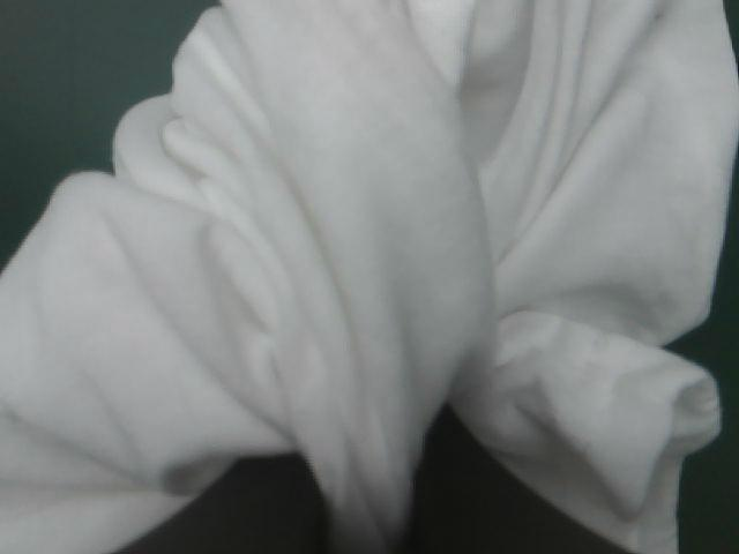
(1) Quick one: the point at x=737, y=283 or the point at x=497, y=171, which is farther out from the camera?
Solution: Comparing the point at x=737, y=283 and the point at x=497, y=171, the more distant object is the point at x=737, y=283.
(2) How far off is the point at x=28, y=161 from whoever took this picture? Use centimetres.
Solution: Measured from the camera, the point at x=28, y=161 is 13.8 cm away.
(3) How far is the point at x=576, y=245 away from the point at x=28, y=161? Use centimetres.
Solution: The actual distance between the point at x=576, y=245 and the point at x=28, y=161 is close to 12.8 cm.
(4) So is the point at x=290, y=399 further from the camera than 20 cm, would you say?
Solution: No.
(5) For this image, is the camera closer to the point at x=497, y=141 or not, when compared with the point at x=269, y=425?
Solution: No.
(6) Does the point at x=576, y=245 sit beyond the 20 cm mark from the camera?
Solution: No.
